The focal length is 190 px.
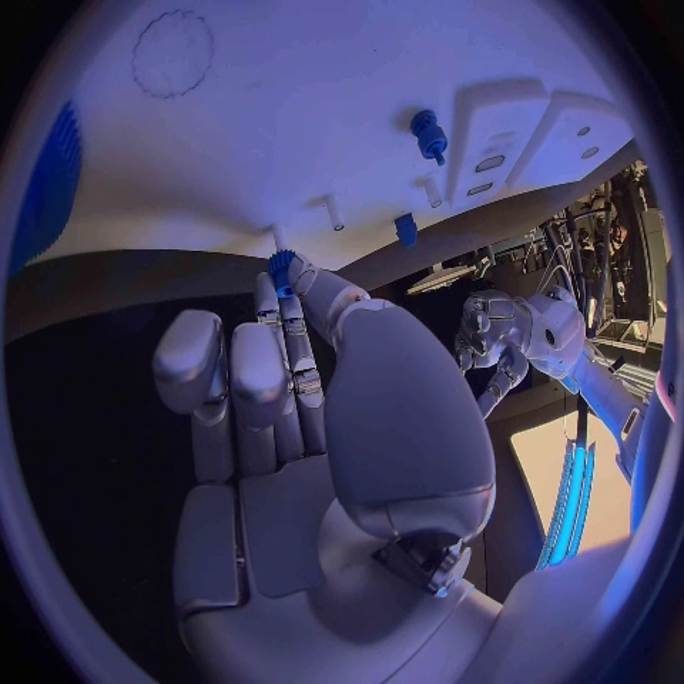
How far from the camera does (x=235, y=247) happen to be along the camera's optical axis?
12.4 centimetres

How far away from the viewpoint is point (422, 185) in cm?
12.3

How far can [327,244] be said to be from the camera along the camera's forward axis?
182 mm

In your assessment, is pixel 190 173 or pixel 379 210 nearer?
pixel 190 173

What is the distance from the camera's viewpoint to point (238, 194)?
8.0 centimetres

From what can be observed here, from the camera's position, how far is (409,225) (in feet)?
0.54

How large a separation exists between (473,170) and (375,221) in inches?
3.69

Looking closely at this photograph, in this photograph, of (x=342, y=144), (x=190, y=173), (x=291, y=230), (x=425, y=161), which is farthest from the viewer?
(x=291, y=230)

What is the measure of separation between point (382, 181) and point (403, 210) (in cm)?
5.8

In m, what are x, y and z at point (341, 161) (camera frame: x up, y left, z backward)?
(0.076, -0.003, -0.085)

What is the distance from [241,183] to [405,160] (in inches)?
3.69

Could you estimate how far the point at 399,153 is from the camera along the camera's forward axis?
0.284 ft

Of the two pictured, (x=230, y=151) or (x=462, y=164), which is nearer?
(x=230, y=151)

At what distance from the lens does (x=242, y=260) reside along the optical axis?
0.15 m

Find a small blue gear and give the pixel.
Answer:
[281, 265]

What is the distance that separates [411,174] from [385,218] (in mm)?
57

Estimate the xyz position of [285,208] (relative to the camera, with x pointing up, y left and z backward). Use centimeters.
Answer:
(6.7, 3.2, -10.7)

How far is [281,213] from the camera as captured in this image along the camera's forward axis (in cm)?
11.0
